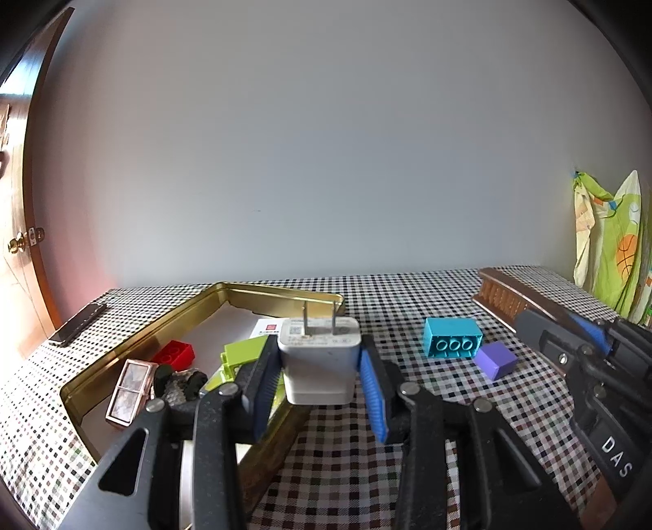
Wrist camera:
The surface at (177,235) lies at roughly 0.436 meters from the camera.
Of the surface at (196,264) and the surface at (311,166), the camera is farther from the surface at (196,264).
Of the surface at (219,324) and the surface at (383,90), the one sitting further away is the surface at (383,90).
The distance of the surface at (196,264) from the surface at (383,90) is about 0.491 meters.
The z-distance from the camera to the surface at (362,95) is 0.346 meters.
The distance from the camera to the surface at (422,102) comes out to 0.347 meters.
